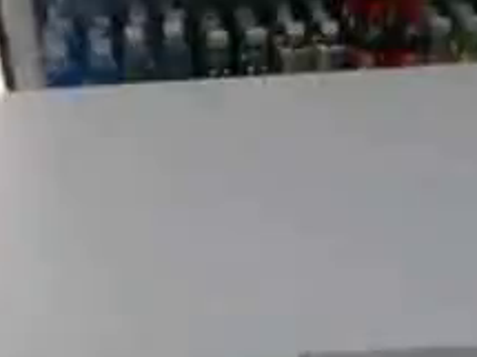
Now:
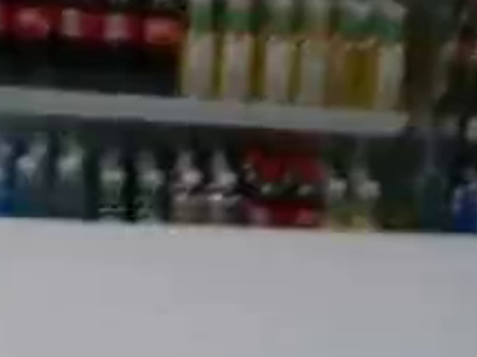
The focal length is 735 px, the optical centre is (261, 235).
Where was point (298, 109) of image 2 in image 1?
out of view
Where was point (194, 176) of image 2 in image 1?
[297, 28]
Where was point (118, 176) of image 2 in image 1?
[223, 35]
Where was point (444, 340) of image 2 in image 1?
out of view
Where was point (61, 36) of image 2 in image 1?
out of view
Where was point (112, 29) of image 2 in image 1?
out of view
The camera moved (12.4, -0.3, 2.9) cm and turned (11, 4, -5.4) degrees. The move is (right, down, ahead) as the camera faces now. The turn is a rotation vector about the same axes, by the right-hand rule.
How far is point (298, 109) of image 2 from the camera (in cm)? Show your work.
Match in image 1: out of view, so can't triangulate
Depth ≈ 137.3 cm
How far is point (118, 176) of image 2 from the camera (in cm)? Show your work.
Match in image 1: (223, 35)
Lens distortion: small
Without the rotation = (223, 35) rotated by (-11, -4, 5.4) degrees = (185, 175)
Disparity in x = 185 - 118 = 67 px
Pixels from centre = 185 - 261 = -76 px
Depth = (focal length * move right - pixels from centre * move ahead) / disparity = (735 * 12.4 - (-76) * 2.9) / 67 = (9114 - (-220.4)) / 67 = 9334.4 / 67 = 139.3 cm
